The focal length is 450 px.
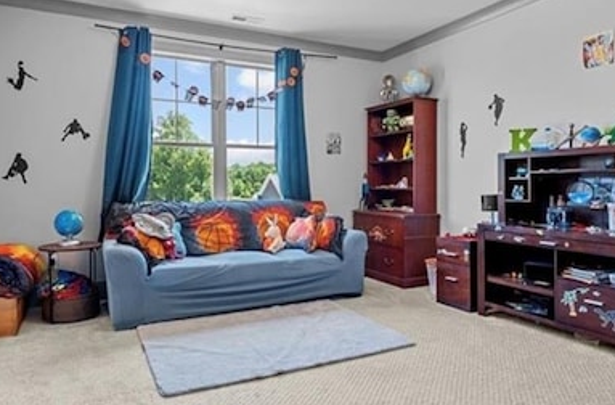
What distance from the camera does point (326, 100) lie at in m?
5.10

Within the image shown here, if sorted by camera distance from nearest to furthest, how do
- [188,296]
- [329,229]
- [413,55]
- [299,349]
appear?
[299,349] → [188,296] → [329,229] → [413,55]

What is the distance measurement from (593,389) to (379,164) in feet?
10.9

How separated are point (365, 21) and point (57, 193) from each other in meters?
3.30

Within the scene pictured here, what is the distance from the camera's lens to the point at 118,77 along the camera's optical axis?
12.9 feet

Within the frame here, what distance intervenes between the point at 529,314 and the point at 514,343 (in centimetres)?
40

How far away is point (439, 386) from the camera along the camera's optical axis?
94.7 inches

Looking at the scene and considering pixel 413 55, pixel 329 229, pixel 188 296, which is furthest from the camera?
pixel 413 55

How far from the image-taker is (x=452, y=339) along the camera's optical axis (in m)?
3.10

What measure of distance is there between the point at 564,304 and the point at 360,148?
2.77 meters

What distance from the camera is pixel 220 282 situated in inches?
137

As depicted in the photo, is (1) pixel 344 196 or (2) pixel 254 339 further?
(1) pixel 344 196

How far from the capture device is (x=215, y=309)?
3.49m

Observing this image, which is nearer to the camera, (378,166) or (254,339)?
(254,339)

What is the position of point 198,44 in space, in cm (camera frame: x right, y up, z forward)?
(-110, 159, 435)

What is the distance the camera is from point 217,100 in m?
4.55

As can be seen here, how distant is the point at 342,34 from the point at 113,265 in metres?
3.28

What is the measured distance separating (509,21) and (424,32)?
0.97 meters

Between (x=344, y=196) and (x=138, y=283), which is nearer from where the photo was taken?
(x=138, y=283)

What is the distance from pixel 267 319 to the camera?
11.2ft

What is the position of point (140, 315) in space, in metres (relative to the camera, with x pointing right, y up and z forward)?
(-1.22, -0.81, 3.22)

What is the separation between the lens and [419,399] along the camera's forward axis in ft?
7.43

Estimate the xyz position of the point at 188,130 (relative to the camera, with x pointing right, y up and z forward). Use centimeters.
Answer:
(-122, 73, 447)
